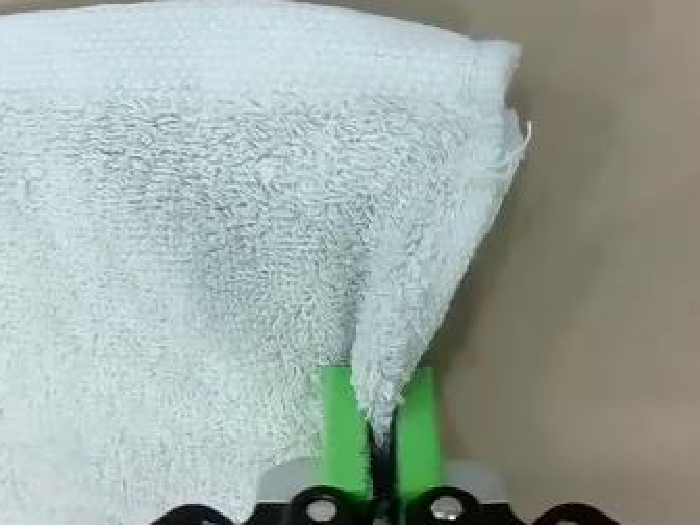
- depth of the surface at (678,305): 14.4 cm
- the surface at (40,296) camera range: 15.3 cm
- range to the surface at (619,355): 15.0 cm
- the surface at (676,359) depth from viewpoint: 14.8 cm
